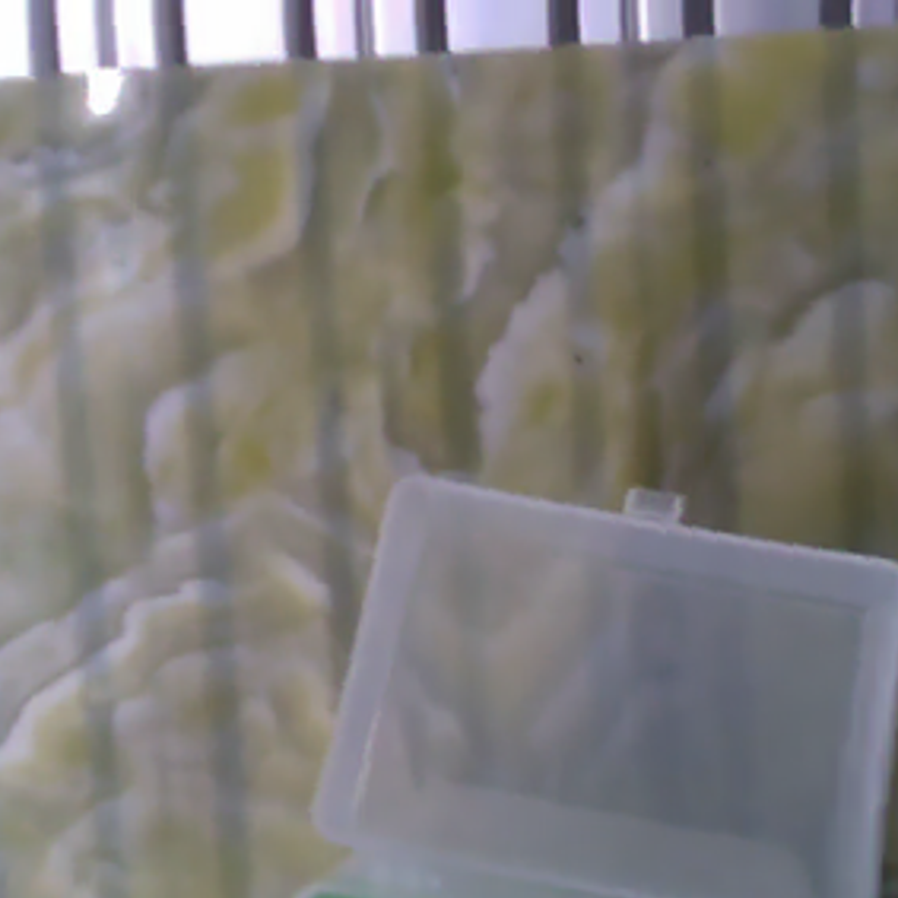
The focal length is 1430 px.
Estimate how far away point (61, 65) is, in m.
0.440
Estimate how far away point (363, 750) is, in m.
0.443
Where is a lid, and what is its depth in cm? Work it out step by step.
Position in the image: (626, 671)
Opposite edges: (357, 641), (889, 748)
Size in the image = sqrt((889 - 357)**2 + (748 - 641)**2) = 543 px
Actual size ~ 16.5 cm
Distance = focal length * actual size / size in the image = 1430 * 16.5 / 543 = 43.5 cm
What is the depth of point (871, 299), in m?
0.423
